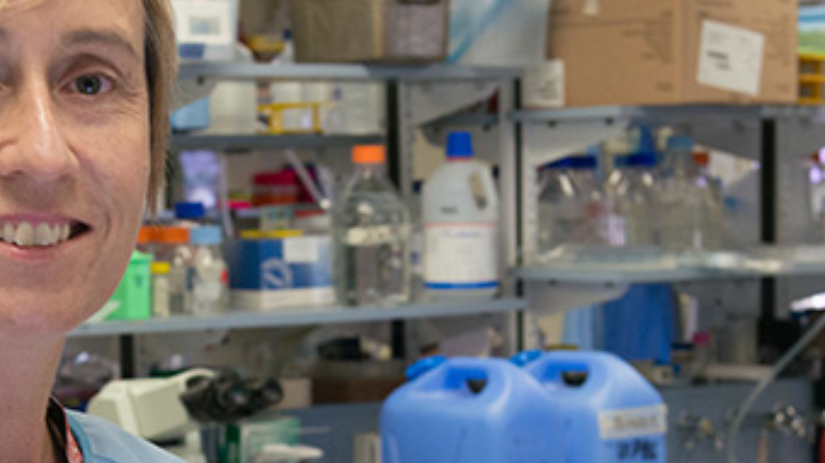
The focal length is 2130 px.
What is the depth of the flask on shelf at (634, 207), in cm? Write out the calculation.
Endpoints: (628, 152), (634, 251)
True span ≈ 19.0 cm
Span in the image = √((634 - 628)² + (251 - 152)²) = 99 px
Distance = focal length × true span / span in the image = 2130 × 19.0 / 99 = 408.8 cm
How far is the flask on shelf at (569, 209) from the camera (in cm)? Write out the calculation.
Endpoints: (569, 155), (569, 251)
True span ≈ 18.6 cm
Span in the image = 251 - 155 = 96 px
Distance = focal length × true span / span in the image = 2130 × 18.6 / 96 = 412.7 cm
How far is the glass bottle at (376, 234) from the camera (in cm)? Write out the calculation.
Endpoints: (367, 144), (376, 304)
True span ≈ 28.6 cm
Span in the image = √((376 - 367)² + (304 - 144)²) = 160 px
Distance = focal length × true span / span in the image = 2130 × 28.6 / 160 = 380.7 cm
